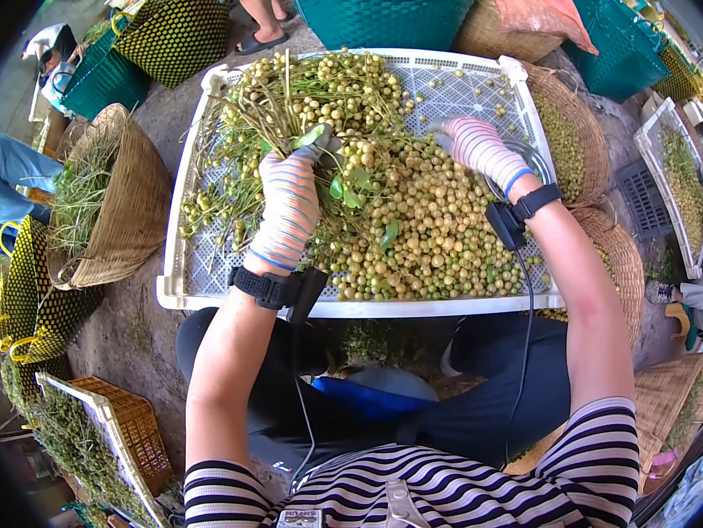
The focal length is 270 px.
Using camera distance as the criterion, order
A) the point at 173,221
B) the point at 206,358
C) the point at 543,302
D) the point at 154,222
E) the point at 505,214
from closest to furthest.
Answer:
the point at 206,358, the point at 505,214, the point at 543,302, the point at 173,221, the point at 154,222

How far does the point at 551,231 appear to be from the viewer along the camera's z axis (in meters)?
0.25

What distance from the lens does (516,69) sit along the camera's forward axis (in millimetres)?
448

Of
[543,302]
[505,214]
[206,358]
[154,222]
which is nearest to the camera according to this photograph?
[206,358]

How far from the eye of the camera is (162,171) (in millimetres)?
713

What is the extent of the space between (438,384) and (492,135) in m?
0.68

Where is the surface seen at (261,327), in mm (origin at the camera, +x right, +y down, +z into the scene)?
(-94, 66, 265)

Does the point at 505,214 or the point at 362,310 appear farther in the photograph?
the point at 362,310

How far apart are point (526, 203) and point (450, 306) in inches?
8.46

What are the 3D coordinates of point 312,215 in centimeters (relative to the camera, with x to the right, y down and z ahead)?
(-4.1, -5.2, 28.3)

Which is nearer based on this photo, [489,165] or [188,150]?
[489,165]

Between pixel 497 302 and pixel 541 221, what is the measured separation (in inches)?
7.60

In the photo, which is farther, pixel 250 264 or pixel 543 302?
pixel 543 302

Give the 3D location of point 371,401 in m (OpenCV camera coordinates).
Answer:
(0.037, 0.285, 0.510)

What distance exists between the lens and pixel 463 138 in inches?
12.47

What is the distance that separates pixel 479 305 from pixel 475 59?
0.59 m

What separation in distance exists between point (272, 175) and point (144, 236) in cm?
67.4

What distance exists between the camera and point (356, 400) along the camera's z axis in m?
0.51

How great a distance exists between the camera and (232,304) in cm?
25.5

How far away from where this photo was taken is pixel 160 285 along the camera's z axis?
43.8cm

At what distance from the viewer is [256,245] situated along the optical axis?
25.8 cm

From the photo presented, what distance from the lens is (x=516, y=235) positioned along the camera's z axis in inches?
11.86

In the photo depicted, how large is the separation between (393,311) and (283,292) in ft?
0.70
